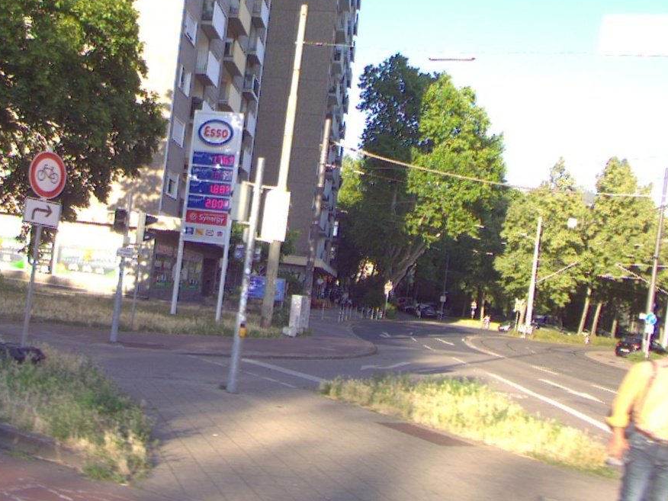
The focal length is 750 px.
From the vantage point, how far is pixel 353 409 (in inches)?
457

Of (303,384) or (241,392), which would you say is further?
(303,384)

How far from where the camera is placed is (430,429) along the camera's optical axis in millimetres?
10809

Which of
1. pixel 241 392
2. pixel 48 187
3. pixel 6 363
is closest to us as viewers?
pixel 6 363

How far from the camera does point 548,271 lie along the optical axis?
247 feet

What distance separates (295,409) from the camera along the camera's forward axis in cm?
1074

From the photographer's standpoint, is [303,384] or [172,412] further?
[303,384]

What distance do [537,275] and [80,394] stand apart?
69.5 metres

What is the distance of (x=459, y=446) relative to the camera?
32.2 feet

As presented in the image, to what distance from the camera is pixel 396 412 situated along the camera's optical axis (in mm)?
11597

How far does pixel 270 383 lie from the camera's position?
13.6m

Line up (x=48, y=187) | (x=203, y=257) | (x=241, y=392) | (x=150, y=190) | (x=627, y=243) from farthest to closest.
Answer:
(x=627, y=243) → (x=203, y=257) → (x=150, y=190) → (x=241, y=392) → (x=48, y=187)

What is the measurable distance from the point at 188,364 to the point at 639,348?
43.0m

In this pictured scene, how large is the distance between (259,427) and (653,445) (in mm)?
4519

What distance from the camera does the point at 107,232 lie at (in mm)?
38294

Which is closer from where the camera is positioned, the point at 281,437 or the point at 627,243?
the point at 281,437

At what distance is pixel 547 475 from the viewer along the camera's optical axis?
8.86m

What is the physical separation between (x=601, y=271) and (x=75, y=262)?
5429 cm

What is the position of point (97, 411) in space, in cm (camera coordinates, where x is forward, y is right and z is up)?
(715, -234, -154)

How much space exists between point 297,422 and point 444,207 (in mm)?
65945

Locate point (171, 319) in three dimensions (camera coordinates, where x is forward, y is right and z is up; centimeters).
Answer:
(2325, -512, -209)

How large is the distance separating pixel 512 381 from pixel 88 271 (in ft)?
79.3

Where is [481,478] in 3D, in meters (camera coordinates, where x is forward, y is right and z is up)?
(8.03, 1.49, -2.27)
